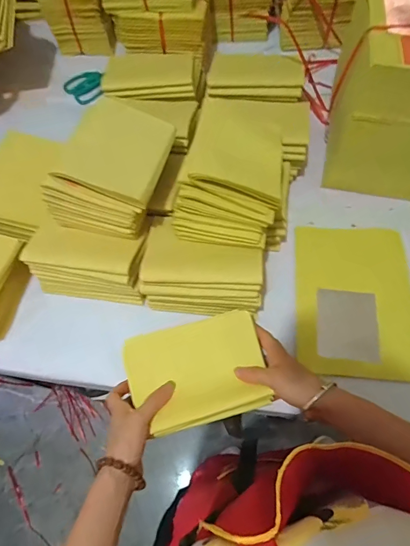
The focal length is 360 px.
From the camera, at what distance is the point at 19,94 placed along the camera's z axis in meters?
0.778

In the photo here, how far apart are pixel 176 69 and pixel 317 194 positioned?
34.6 cm

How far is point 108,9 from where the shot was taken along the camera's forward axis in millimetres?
666

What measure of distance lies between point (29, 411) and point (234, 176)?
1277mm

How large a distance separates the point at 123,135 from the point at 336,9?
54.5 cm

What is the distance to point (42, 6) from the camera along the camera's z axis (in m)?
0.730

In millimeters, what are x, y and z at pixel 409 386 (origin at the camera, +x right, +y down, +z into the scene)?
(273, 153, 479)

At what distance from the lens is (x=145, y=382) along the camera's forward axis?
47.2 centimetres

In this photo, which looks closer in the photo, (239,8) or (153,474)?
(239,8)

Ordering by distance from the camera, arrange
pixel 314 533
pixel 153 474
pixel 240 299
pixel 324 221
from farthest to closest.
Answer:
1. pixel 153 474
2. pixel 324 221
3. pixel 240 299
4. pixel 314 533

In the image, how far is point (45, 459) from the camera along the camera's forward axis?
1284 millimetres

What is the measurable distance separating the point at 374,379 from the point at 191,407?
0.253m

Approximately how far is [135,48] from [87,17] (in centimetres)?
13.1

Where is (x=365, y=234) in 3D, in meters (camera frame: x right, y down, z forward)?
(0.237, -0.058, 0.528)

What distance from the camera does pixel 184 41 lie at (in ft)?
2.261

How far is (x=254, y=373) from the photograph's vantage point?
0.425m

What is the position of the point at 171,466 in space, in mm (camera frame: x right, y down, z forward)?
(-118, 681, 1254)

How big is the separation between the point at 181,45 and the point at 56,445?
1.329 meters

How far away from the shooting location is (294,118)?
21.79 inches

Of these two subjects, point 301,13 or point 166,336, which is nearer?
point 166,336

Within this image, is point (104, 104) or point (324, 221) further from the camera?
point (324, 221)

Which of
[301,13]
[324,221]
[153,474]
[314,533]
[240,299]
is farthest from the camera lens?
[153,474]

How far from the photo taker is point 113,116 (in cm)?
48.4
